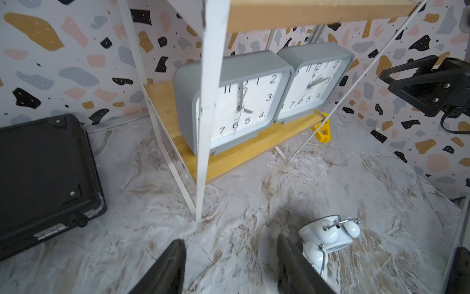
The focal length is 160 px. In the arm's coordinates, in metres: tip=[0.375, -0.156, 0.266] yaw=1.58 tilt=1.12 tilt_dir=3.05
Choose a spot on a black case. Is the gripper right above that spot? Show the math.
Black case: pixel (51, 192)
Spot straight below the gripper: (205, 273)
Gap right in the picture ~ -0.252 m
Gap up in the picture ~ 0.093 m
Picture right, in the arm's axes = (cos(yaw), sin(yaw)) = (cos(1.58), sin(1.58)) = (-0.009, 1.000)
Picture up, in the arm's axes = (-sin(yaw), cos(yaw)) = (-1.000, -0.009)
Move = gap right * picture right + gap up * picture up = -0.252 * (-0.009, 1.000) + 0.093 * (-1.000, -0.009) = (-0.091, -0.253) m
Goal = tip + move = (0.375, -0.156) + (-0.091, -0.253) = (0.284, -0.409) m
Length of the move = sqrt((-0.091)**2 + (-0.253)**2) = 0.269 m
Lined up (within 0.02 m)? 0.269 >= 0.02, so no
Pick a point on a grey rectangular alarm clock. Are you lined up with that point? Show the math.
Grey rectangular alarm clock: pixel (255, 75)
Spot straight below the gripper: (205, 273)
Gap right in the picture ~ 0.021 m
Gap up in the picture ~ 0.147 m
Picture right, in the arm's axes = (cos(yaw), sin(yaw)) = (cos(1.58), sin(1.58)) = (-0.009, 1.000)
Picture up, in the arm's axes = (-sin(yaw), cos(yaw)) = (-1.000, -0.009)
Move = gap right * picture right + gap up * picture up = 0.021 * (-0.009, 1.000) + 0.147 * (-1.000, -0.009) = (-0.147, 0.020) m
Goal = tip + move = (0.375, -0.156) + (-0.147, 0.020) = (0.228, -0.136) m
Length of the move = sqrt((-0.147)**2 + 0.020**2) = 0.148 m
Lined up (within 0.02 m)? 0.148 >= 0.02, so no
